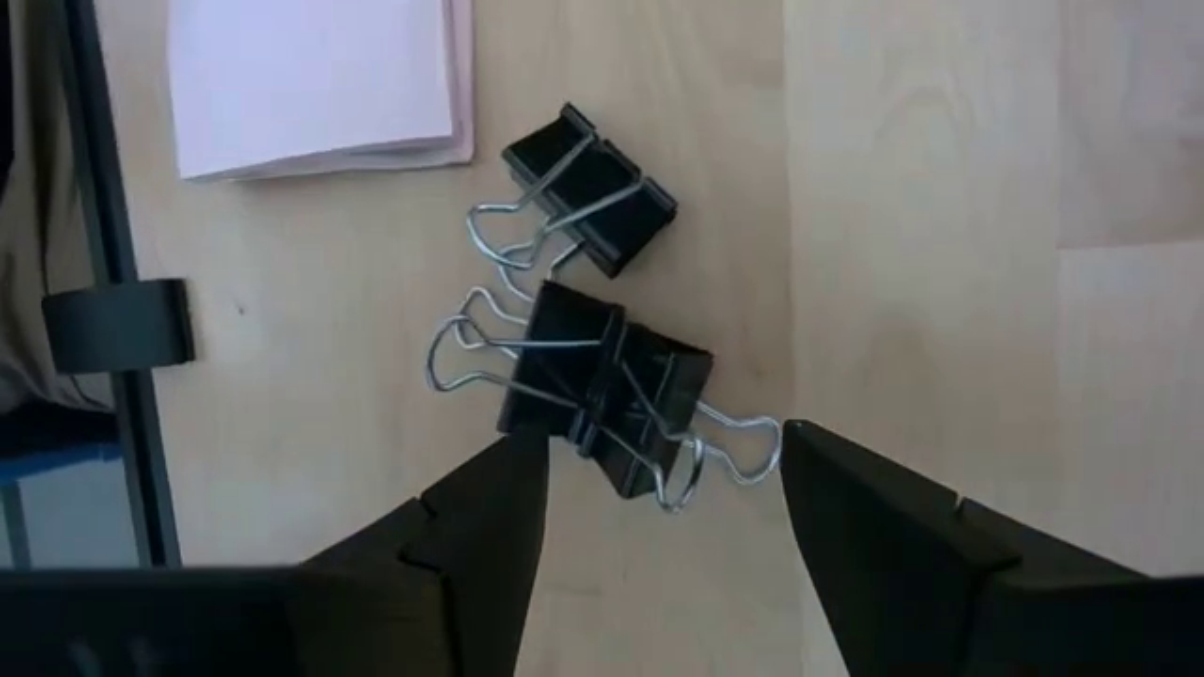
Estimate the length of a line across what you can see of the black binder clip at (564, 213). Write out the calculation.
True size ≈ 3.3 cm
Endpoints: (503, 157), (623, 267)
Size in pixels = √((623 - 503)² + (267 - 157)²) = 163 px
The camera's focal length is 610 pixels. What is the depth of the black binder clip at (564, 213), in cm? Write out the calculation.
Depth = focal length × true size / size in pixels = 610 × 3.3 / 163 = 12.3 cm
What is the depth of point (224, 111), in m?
0.14
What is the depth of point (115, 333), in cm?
17.1
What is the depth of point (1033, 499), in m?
0.11
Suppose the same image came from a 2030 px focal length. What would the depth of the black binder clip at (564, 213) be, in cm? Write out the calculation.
Depth = focal length × true size / size in pixels = 2030 × 3.3 / 163 = 41.1 cm
